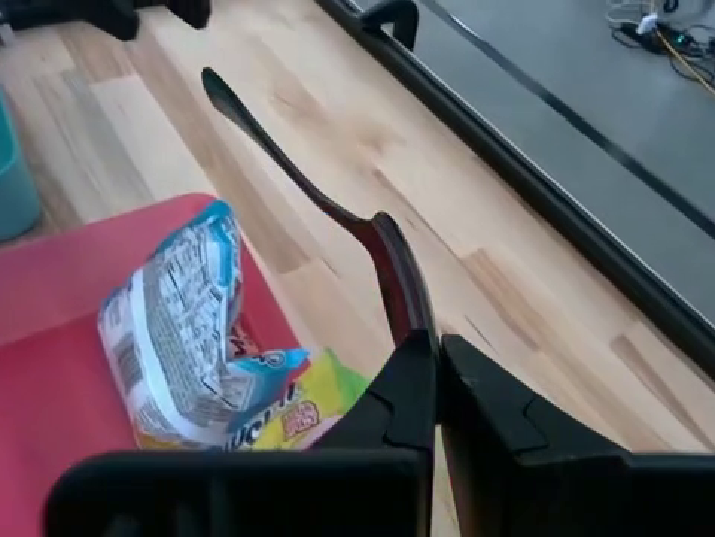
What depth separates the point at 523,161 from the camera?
16.94 inches

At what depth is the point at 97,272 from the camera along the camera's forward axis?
308 mm

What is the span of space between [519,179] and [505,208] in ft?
0.098

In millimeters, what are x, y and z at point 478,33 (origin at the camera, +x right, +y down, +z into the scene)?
(588, -1134, 2303)

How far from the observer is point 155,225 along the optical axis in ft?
0.996

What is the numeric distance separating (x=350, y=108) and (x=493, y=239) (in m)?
0.194

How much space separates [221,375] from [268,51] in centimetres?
39.4

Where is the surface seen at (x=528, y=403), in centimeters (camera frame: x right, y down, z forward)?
(2.5, 2.0, 6.9)

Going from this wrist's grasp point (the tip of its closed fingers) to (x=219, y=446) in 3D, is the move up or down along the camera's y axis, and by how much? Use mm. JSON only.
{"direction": "down", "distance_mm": 69}

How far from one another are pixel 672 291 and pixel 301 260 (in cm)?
28.7

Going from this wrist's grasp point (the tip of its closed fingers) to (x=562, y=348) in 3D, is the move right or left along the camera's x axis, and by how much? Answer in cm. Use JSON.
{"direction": "right", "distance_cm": 13.1}

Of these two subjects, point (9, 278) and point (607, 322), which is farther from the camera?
point (607, 322)

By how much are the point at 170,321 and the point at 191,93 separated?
28.7cm

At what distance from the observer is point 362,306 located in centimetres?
34.8

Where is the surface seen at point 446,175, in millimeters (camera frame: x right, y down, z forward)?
(80, -84, 433)

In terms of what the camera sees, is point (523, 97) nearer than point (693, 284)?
No

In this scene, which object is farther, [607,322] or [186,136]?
[186,136]

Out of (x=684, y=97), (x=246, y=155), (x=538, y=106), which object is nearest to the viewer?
(x=246, y=155)

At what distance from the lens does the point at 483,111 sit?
6.351 ft

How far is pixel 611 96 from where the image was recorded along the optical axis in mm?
2109

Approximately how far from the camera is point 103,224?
28.8 cm

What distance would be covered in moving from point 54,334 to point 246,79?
0.962ft

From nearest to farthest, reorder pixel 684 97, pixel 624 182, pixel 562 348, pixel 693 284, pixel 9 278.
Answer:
pixel 9 278 → pixel 562 348 → pixel 693 284 → pixel 624 182 → pixel 684 97

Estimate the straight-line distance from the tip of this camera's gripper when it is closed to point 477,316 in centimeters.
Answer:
25.3

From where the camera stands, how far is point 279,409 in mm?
213

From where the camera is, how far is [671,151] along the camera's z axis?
6.304ft

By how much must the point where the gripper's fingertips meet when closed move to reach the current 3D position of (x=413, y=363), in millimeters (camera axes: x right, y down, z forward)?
(-9, -2, -23)
